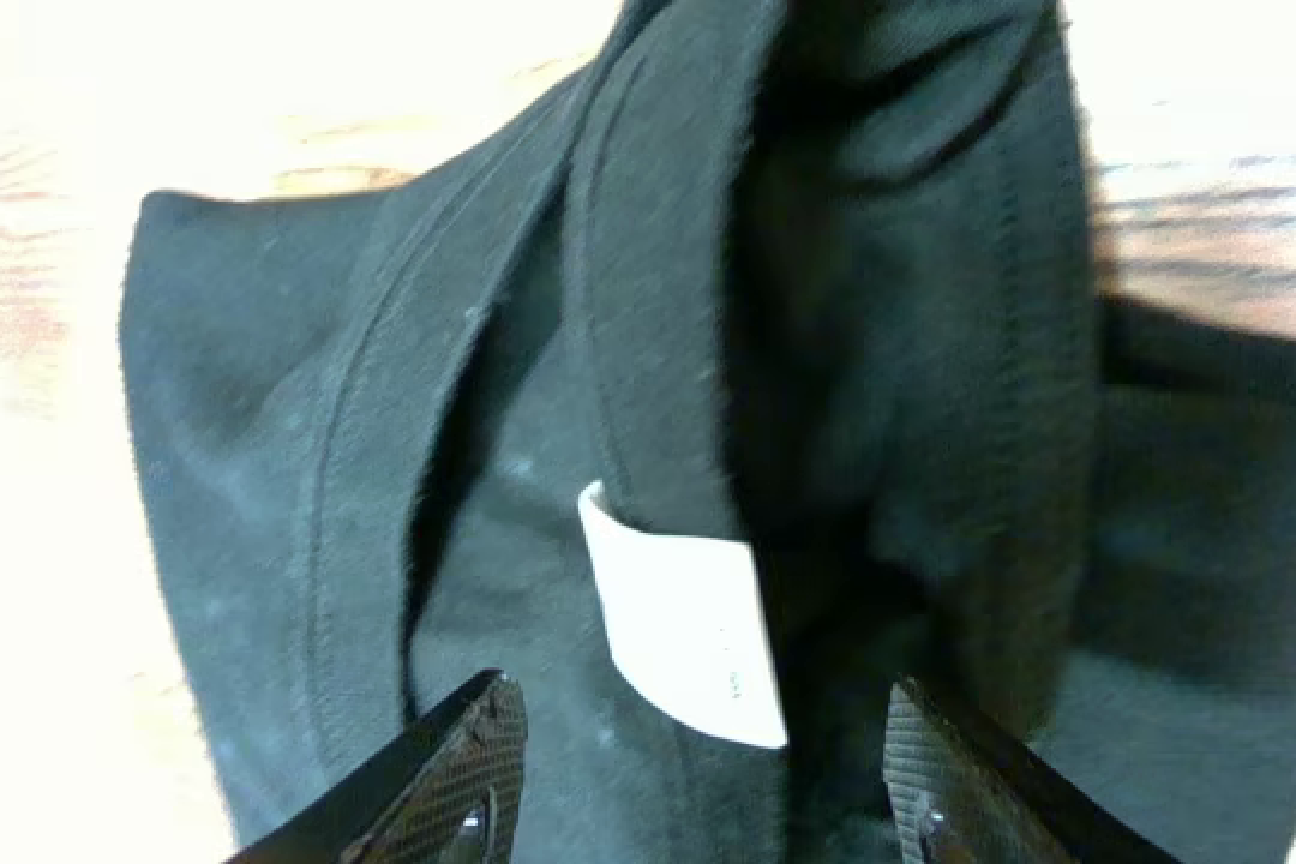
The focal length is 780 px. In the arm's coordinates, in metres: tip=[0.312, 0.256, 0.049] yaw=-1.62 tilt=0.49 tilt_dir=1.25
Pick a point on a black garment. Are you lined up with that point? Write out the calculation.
Black garment: pixel (1042, 476)
Going straight down, the gripper lands at: (823, 564)
Offset right in the image ≈ 0.032 m
Offset up in the image ≈ 0.021 m
Image right, in the arm's axes = (cos(yaw), sin(yaw)) = (cos(-1.62), sin(-1.62)) = (-0.049, -0.999)
Image up, in the arm's axes = (-sin(yaw), cos(yaw)) = (0.999, -0.049)
Move = offset right × image right + offset up × image up = 0.032 × (-0.049, -0.999) + 0.021 × (0.999, -0.049) = (0.019, -0.033) m
New position = tip + move = (0.312, 0.256) + (0.019, -0.033) = (0.331, 0.223) m
Distance to move = √(0.019² + (-0.033)²) = 0.038 m
Lined up (within 0.02 m)? 0.038 ≥ 0.02, so no
